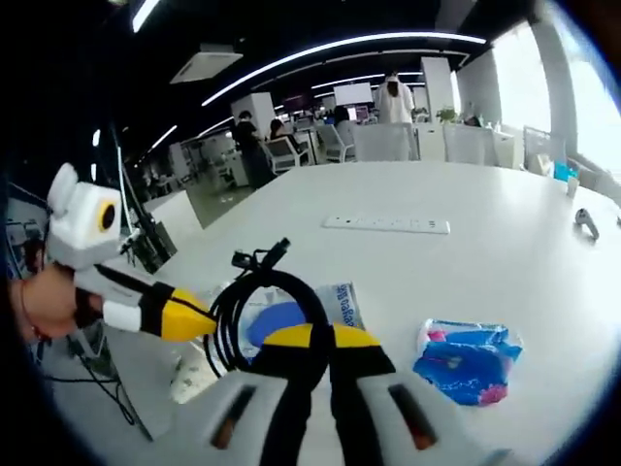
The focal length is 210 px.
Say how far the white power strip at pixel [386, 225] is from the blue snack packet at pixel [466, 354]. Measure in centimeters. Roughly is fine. 33 cm.
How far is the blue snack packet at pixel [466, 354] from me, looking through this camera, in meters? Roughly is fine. 0.15 m.
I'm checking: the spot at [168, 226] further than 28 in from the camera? Yes.
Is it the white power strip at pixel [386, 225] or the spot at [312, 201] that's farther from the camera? The spot at [312, 201].
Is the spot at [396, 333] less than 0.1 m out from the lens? No.
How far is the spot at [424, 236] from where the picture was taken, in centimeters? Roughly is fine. 38 cm.
